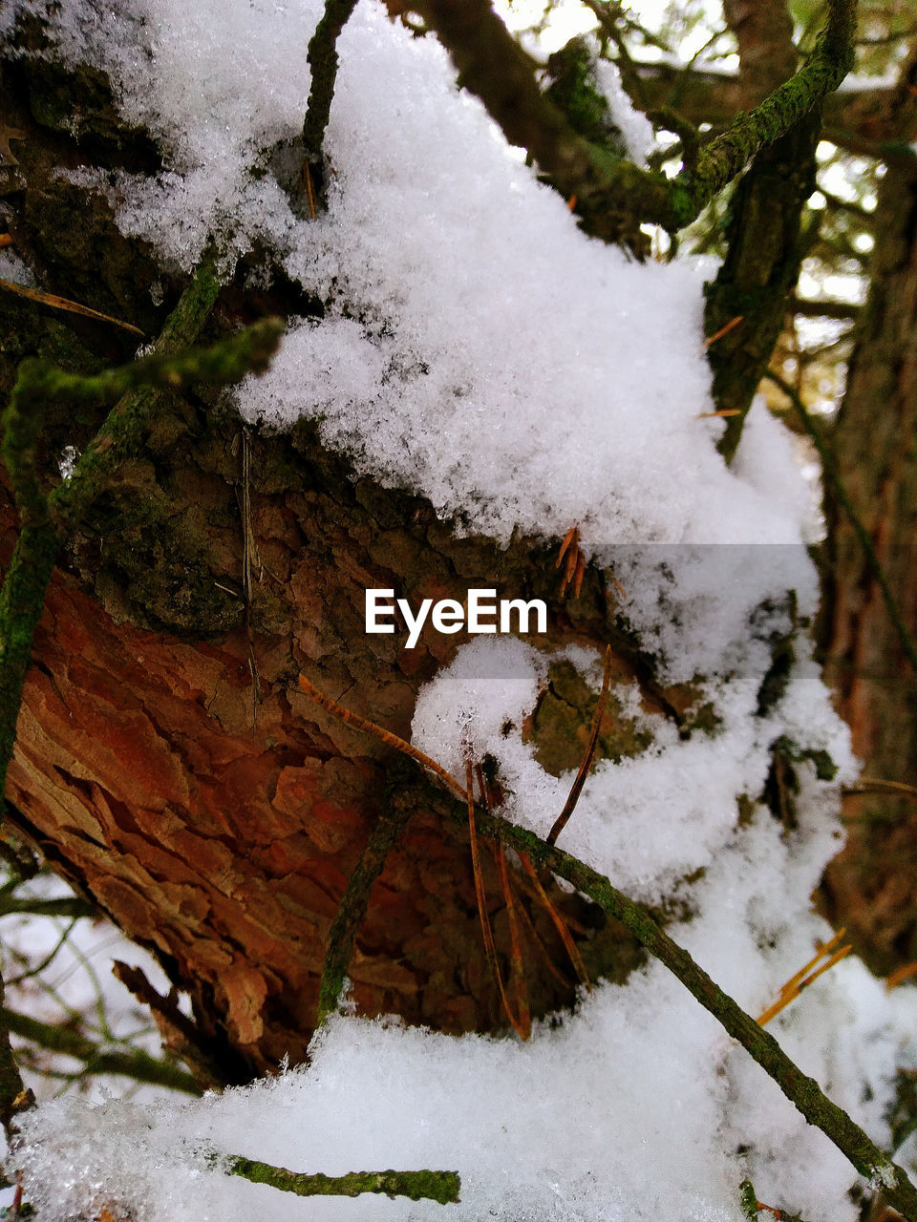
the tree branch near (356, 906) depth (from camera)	0.151 metres.
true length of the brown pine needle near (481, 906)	0.051 metres.
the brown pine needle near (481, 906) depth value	0.156 metres.
